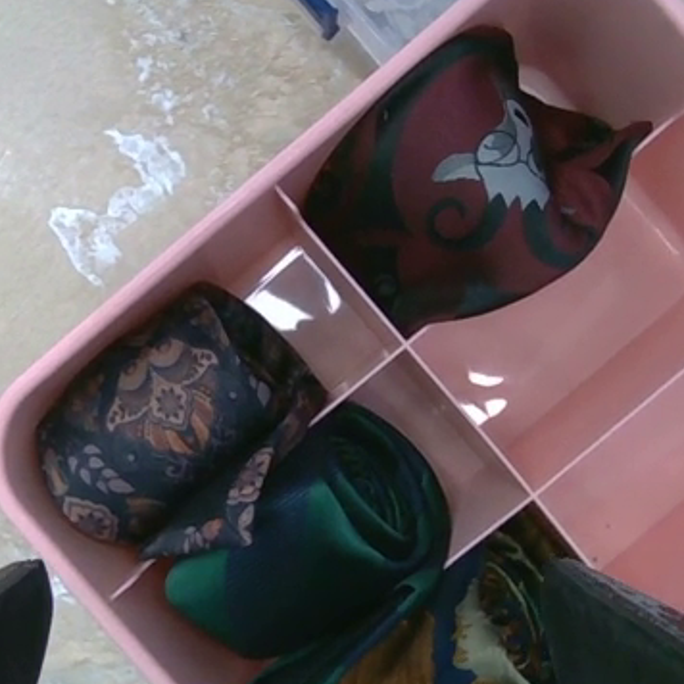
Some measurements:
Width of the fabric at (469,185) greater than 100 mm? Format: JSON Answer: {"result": false}
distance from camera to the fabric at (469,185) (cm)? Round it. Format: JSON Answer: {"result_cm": 23}
